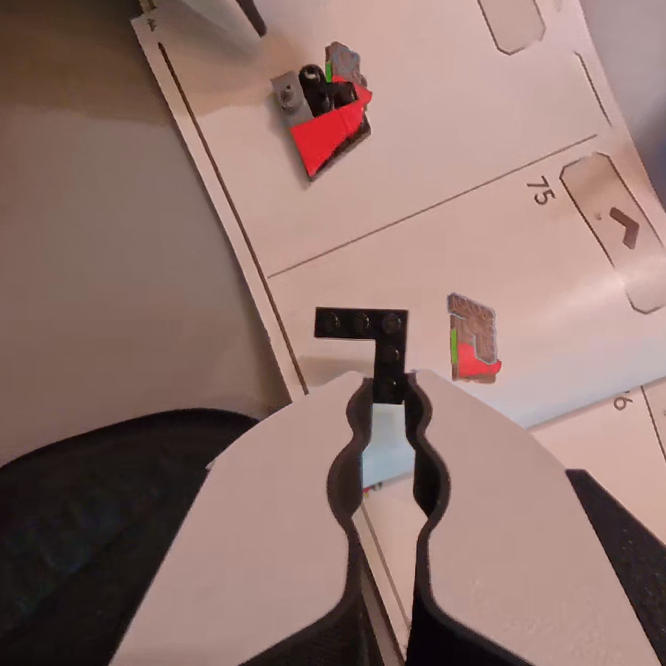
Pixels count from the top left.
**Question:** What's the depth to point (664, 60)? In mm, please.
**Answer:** 186 millimetres

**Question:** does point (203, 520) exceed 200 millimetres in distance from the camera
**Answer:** Nope

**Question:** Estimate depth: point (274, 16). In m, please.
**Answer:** 0.202 metres

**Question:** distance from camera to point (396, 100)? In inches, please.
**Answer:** 7.6 inches

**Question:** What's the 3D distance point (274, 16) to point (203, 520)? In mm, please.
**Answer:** 174 millimetres

